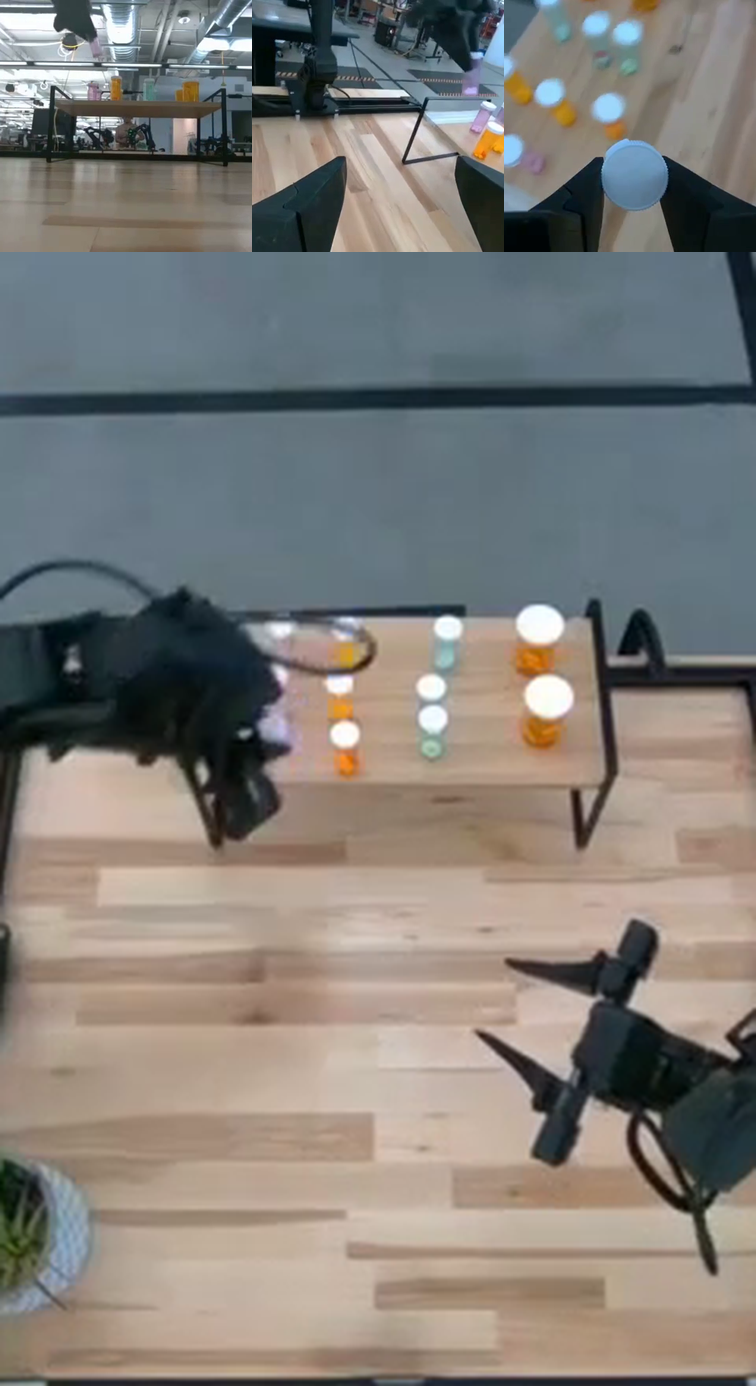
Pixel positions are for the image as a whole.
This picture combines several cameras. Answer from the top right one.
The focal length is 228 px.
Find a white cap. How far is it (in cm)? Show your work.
Location: (635, 174)
Endpoints: (634, 140), (634, 210)
Size in pixels = 210 - 140 = 70 px
Actual size ~ 2.7 cm
Depth = focal length * actual size / size in pixels = 228 * 2.7 / 70 = 8.8 cm
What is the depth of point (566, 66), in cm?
29.2
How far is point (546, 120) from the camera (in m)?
0.27
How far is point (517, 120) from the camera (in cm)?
27.0
